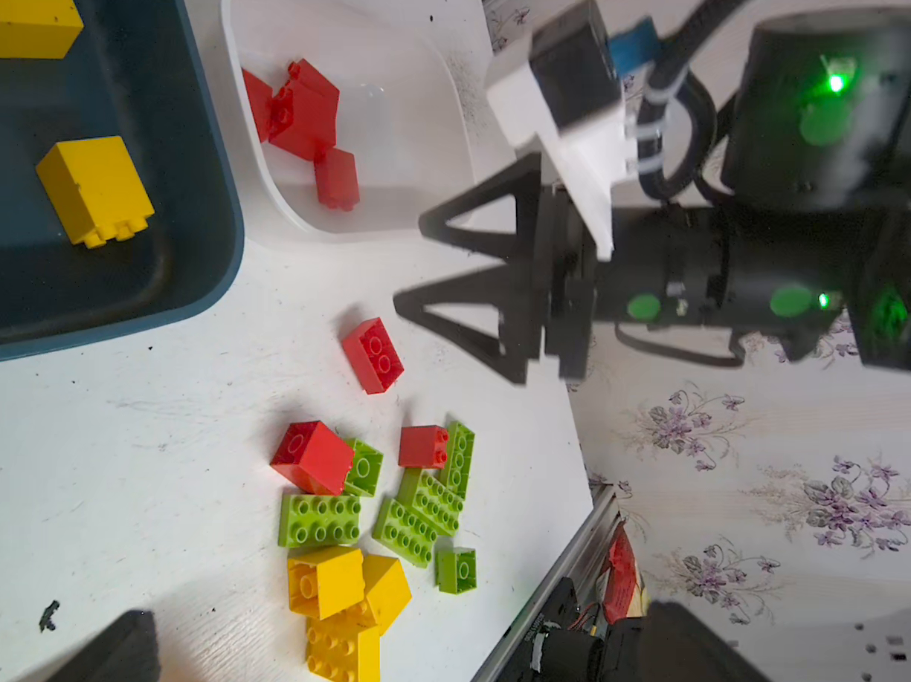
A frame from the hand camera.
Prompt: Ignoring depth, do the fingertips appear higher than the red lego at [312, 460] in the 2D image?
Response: No.

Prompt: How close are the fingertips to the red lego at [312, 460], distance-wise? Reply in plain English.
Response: The gap from the gripper tips to the red lego at [312, 460] is around 23.7 cm.

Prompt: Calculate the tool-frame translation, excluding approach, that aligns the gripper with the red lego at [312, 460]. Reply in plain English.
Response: To line the gripper up with the red lego at [312, 460] in its own frame, it should move 6.1 cm left and 11.9 cm down.

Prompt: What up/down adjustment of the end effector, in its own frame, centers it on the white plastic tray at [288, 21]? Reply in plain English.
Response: Relative to where the jaws point in the wrist view, the white plastic tray is 12.2 cm up.

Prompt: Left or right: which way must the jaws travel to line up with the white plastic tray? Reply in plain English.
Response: To line up with the white plastic tray, the gripper must shift left.

